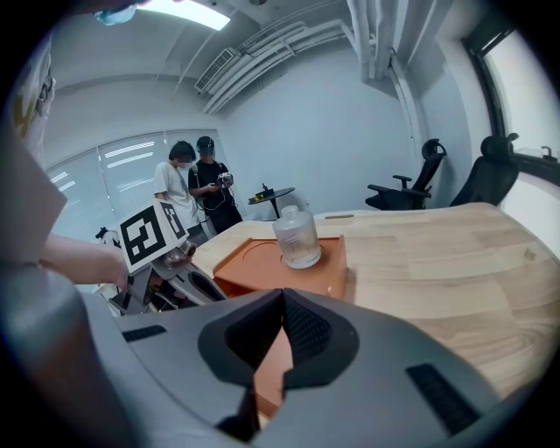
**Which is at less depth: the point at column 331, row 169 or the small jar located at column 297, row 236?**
The small jar located at column 297, row 236

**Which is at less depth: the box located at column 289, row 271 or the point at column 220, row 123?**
The box located at column 289, row 271

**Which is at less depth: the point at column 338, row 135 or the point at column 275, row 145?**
The point at column 338, row 135

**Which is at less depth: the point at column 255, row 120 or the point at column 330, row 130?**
The point at column 330, row 130

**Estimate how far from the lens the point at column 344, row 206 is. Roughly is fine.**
Around 2.0m

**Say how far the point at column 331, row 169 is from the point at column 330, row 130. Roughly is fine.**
Around 0.6m

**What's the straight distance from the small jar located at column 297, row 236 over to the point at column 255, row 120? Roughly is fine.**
Around 2.7m

